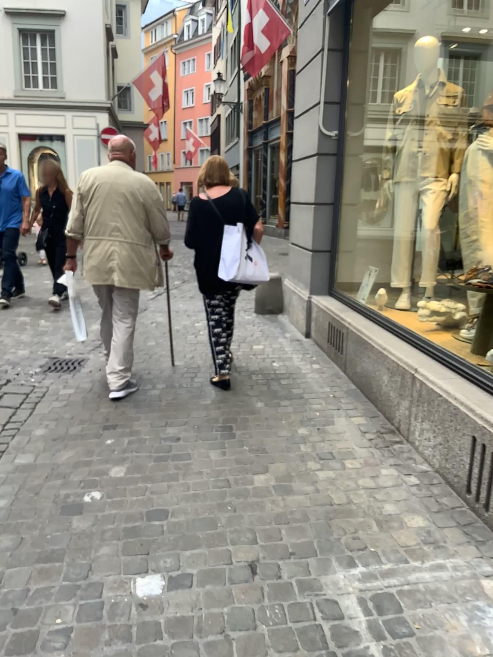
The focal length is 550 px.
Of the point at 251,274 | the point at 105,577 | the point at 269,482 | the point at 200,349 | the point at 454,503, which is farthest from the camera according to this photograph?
the point at 200,349

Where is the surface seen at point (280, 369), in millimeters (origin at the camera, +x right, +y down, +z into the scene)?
(254, 356, 4059)

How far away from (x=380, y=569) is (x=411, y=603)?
0.55 feet

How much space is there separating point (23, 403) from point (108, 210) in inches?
53.1

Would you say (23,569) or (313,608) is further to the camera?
(23,569)

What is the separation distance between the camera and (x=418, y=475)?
8.38ft

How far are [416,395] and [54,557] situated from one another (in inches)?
73.0

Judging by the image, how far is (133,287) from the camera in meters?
3.61

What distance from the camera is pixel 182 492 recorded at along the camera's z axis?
8.02 ft

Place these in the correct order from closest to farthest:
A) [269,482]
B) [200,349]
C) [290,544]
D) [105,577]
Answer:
1. [105,577]
2. [290,544]
3. [269,482]
4. [200,349]

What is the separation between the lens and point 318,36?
15.4 feet

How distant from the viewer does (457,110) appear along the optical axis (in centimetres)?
372

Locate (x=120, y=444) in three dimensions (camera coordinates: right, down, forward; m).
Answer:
(-0.66, 0.65, 2.93)

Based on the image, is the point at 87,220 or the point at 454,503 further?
the point at 87,220

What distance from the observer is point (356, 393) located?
3611 mm

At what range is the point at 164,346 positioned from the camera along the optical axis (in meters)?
4.66

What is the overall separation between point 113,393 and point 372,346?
1.65m

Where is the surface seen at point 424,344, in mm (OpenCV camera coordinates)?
(1031, 131, 3188)

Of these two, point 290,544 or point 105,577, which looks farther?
point 290,544

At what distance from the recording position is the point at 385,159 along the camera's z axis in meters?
4.75

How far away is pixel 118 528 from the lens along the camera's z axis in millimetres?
2197

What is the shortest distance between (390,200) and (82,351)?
2937 mm

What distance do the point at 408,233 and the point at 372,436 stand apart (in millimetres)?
1831
